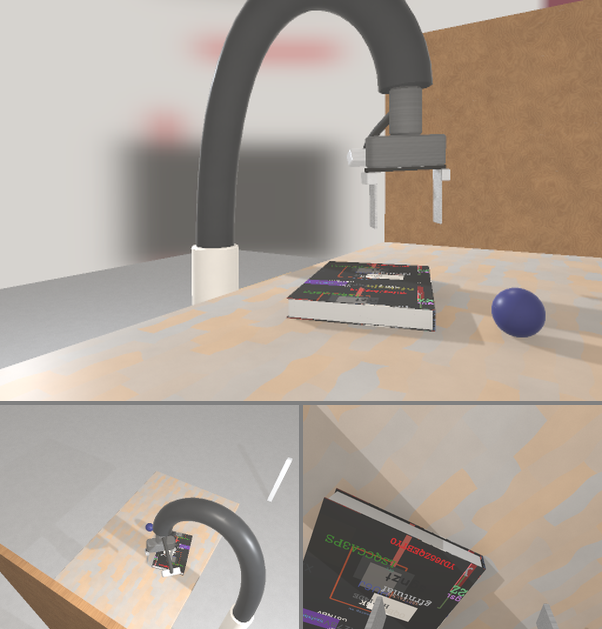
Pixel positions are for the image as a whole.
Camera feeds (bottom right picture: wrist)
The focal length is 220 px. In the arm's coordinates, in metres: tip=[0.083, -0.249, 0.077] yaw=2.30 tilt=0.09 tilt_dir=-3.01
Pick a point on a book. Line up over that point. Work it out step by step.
Book: pixel (380, 565)
Where the gripper would land: (456, 540)
Offset right in the image ≈ -0.067 m
Offset up in the image ≈ -0.013 m
Image right, in the arm's axes = (cos(yaw), sin(yaw)) = (cos(2.30), sin(2.30)) = (-0.666, 0.746)
Image up, in the arm's axes = (-sin(yaw), cos(yaw)) = (-0.746, -0.666)
Move = offset right × image right + offset up × image up = -0.067 × (-0.666, 0.746) + (-0.013) × (-0.746, -0.666) = (0.054, -0.041) m
New position = tip + move = (0.083, -0.249) + (0.054, -0.041) = (0.137, -0.290) m
Length of the move = √(0.054² + (-0.041)²) = 0.068 m
Lined up before moving (within 0.02 m)? 0.068 ≥ 0.02, so no
